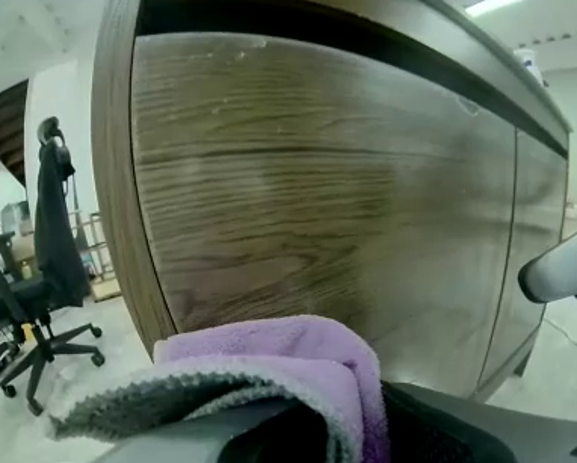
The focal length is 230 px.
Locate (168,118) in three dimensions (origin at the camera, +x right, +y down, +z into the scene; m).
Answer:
(-0.055, -0.051, 0.100)

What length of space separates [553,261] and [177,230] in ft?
0.605

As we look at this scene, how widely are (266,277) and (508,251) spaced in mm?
324

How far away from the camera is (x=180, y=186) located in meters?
0.105

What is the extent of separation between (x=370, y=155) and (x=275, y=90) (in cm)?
6.6

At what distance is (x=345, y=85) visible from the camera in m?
0.123

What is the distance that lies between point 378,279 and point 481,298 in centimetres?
18.9

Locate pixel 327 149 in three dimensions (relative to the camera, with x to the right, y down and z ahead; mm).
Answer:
(20, -46, 125)

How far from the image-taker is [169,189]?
0.104 metres

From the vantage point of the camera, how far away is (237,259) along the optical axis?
118 mm

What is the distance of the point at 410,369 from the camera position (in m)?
0.182

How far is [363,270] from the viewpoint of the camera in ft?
0.474

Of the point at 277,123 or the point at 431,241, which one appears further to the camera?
the point at 431,241

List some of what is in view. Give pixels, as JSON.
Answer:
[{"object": "purple terry cloth", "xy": [316, 354]}]

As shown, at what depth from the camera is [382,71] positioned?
0.129 metres

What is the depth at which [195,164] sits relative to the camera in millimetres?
106

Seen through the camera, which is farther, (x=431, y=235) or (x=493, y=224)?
(x=493, y=224)

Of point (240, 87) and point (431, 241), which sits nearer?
point (240, 87)
